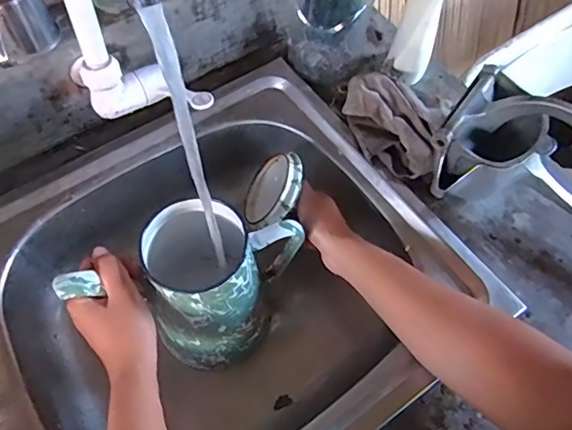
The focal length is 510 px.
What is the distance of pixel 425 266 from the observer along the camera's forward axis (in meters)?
0.525

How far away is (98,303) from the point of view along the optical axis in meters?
0.443

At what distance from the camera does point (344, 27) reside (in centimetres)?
57.1

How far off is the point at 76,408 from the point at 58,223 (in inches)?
7.52

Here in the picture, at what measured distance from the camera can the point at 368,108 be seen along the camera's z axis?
57.2 centimetres

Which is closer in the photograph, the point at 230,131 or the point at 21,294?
the point at 21,294

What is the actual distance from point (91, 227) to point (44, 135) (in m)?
0.116

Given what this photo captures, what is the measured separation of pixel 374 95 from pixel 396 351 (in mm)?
275

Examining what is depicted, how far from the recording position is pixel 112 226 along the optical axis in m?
0.605

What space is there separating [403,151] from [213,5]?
0.892ft

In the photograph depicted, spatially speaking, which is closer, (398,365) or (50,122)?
(398,365)

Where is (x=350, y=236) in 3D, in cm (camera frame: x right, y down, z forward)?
(6.4, 2.0, 51.4)

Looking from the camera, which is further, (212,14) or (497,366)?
(212,14)

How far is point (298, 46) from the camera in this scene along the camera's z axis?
604 mm

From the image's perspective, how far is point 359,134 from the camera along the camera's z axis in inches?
22.67

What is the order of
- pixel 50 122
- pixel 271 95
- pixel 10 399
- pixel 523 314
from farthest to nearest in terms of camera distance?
pixel 271 95, pixel 50 122, pixel 523 314, pixel 10 399

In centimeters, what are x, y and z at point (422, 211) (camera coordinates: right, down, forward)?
(14.3, -0.5, 53.9)

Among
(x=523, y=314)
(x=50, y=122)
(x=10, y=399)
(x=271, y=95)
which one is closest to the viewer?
(x=10, y=399)

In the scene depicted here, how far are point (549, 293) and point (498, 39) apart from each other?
0.692 metres

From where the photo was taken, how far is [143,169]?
593 millimetres

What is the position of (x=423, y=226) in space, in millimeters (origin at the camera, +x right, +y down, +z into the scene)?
(142, 10, 533)

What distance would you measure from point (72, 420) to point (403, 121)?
1.495ft

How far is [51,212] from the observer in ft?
1.787
